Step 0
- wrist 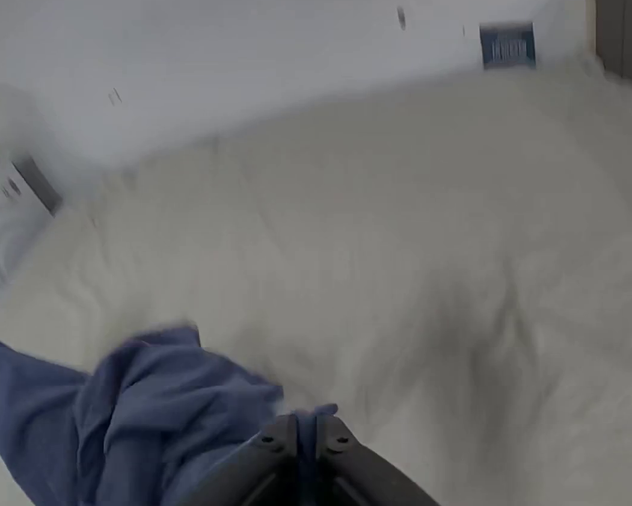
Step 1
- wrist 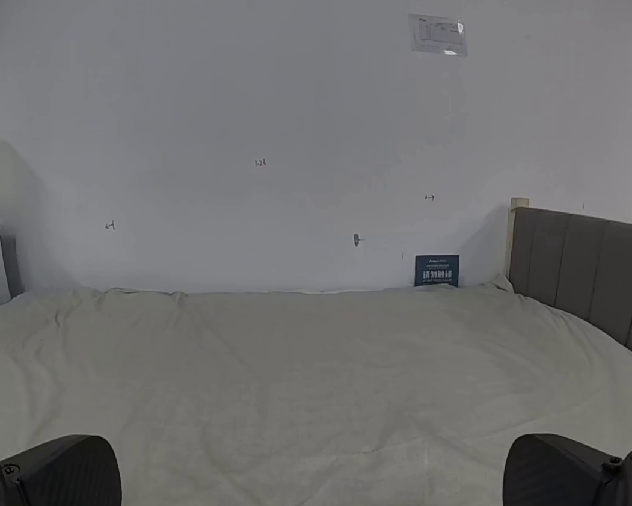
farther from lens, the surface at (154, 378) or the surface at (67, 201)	surface at (67, 201)
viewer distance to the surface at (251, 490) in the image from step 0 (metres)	0.07
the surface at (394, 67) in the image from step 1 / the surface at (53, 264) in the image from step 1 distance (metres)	1.64
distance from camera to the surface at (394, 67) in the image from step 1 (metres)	1.10
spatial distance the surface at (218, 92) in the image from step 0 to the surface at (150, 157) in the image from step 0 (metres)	0.33
